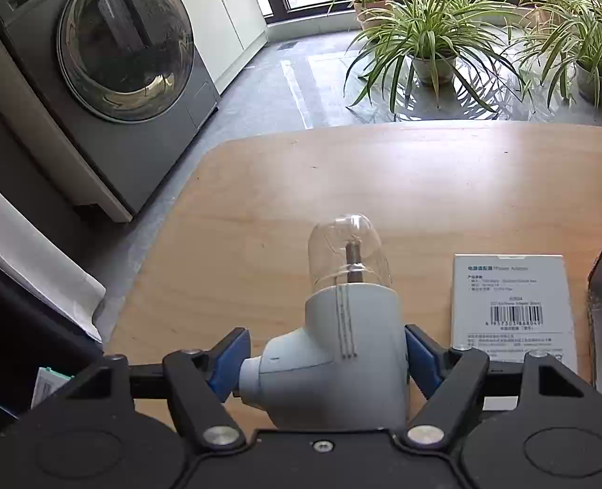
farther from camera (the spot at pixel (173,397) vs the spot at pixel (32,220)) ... the spot at pixel (32,220)
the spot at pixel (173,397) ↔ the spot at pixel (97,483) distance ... 1.2 inches
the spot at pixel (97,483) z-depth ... 1.6 inches
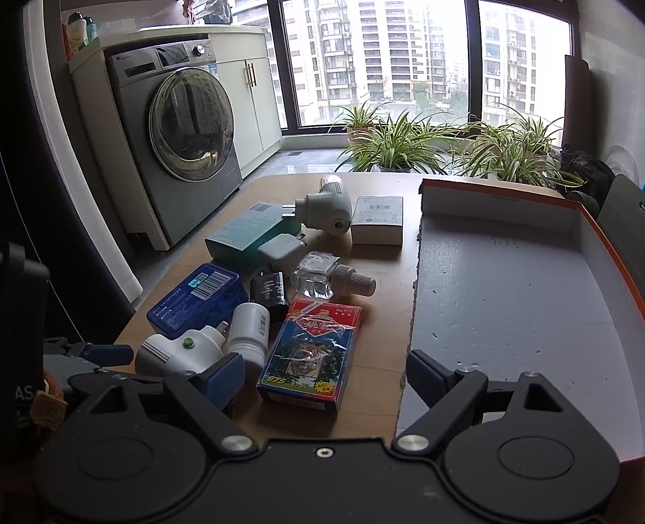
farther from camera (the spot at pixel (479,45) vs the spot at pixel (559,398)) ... the spot at pixel (479,45)
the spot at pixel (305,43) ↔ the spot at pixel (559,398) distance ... 84.7 inches
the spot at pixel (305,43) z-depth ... 63.3 inches
